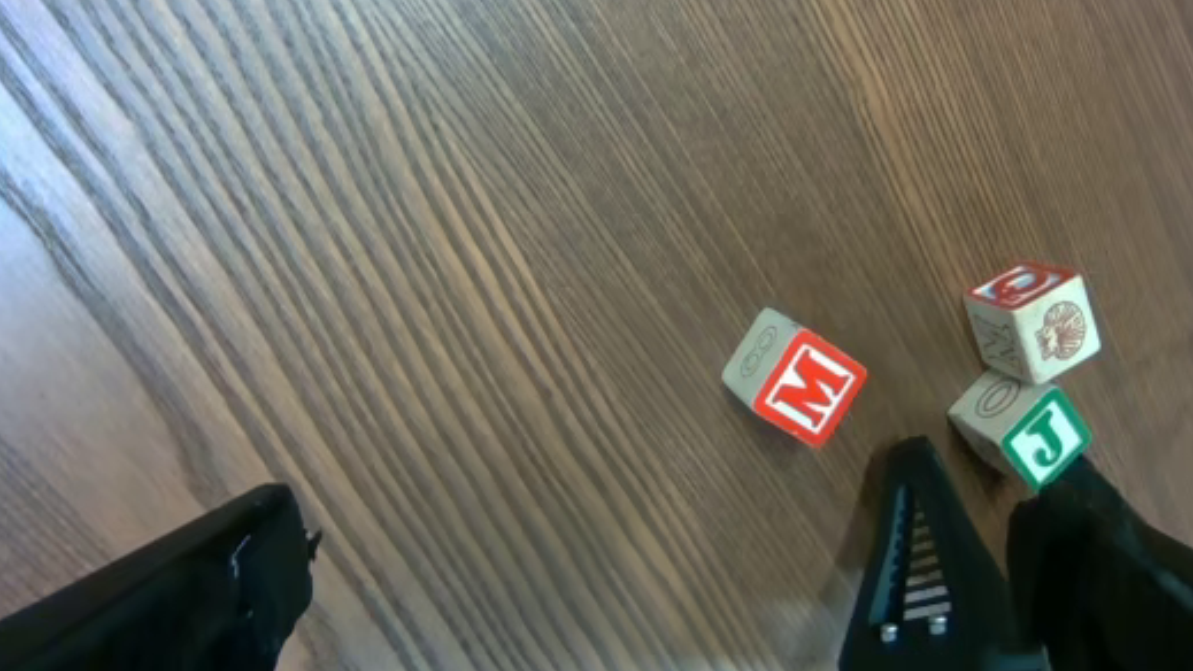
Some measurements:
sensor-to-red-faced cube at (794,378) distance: 0.233 m
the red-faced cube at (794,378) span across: 0.039 m
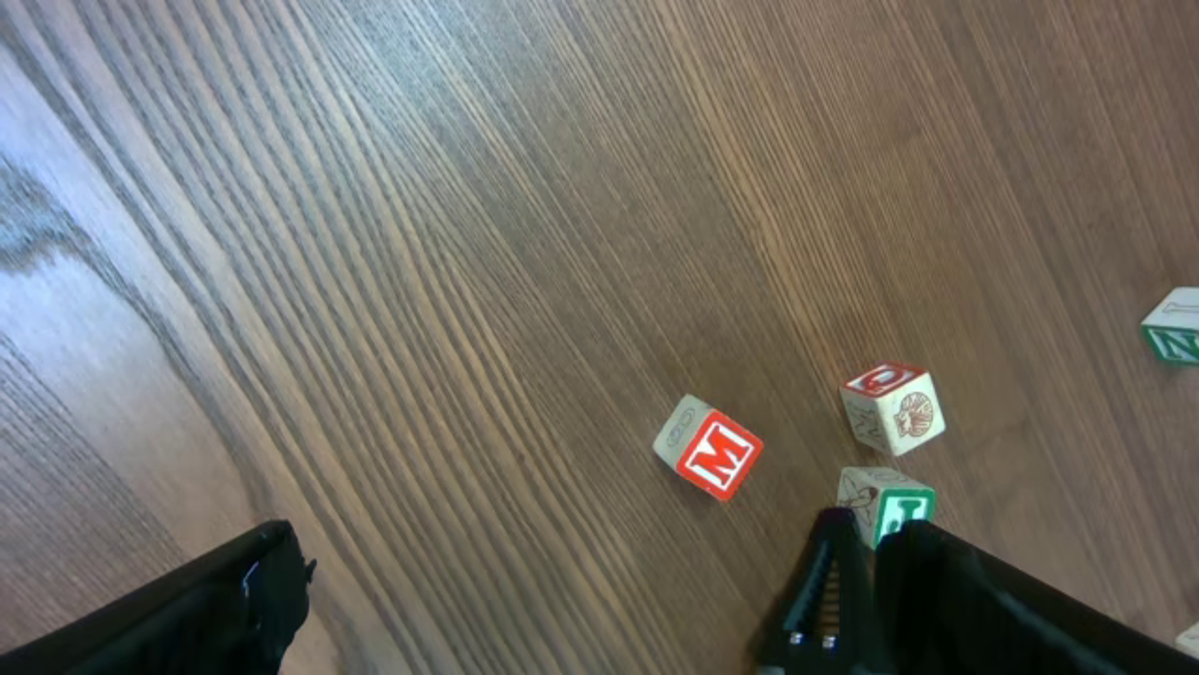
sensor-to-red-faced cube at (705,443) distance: 0.251 m
